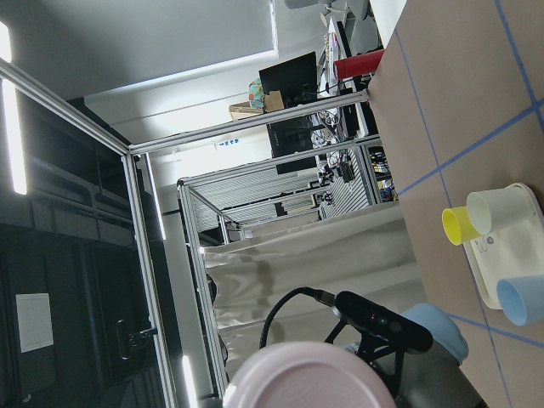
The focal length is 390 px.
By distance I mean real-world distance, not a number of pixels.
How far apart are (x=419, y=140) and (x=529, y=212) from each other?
468mm

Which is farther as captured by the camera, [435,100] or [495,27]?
[435,100]

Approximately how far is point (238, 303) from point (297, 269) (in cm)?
34.2

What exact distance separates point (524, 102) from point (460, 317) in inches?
26.61

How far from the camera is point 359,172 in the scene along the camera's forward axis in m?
2.053

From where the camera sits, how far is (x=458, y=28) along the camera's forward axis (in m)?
0.755

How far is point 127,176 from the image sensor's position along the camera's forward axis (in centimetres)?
140.4

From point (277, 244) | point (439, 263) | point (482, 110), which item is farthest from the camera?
point (277, 244)

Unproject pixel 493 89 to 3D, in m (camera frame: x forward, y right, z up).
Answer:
(0.692, 0.389, 0.199)

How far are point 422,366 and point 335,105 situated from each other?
1.157m

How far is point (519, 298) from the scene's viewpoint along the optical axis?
24.76 inches

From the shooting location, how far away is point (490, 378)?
0.978m

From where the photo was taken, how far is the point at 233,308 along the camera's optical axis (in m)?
1.950

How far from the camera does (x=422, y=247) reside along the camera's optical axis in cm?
126.7

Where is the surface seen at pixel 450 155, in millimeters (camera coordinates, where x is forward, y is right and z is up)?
(916, 413, 111)

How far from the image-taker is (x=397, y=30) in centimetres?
104.5

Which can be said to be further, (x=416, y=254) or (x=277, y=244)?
(x=277, y=244)

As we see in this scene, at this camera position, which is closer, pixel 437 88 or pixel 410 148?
pixel 437 88

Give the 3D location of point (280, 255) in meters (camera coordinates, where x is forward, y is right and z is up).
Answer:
(1.965, 0.039, -0.264)

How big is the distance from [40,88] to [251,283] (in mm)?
1326

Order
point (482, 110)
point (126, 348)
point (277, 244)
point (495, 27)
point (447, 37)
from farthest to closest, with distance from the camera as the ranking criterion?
1. point (277, 244)
2. point (126, 348)
3. point (447, 37)
4. point (482, 110)
5. point (495, 27)

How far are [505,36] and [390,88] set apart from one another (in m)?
0.576

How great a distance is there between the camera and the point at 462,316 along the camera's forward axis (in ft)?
3.487
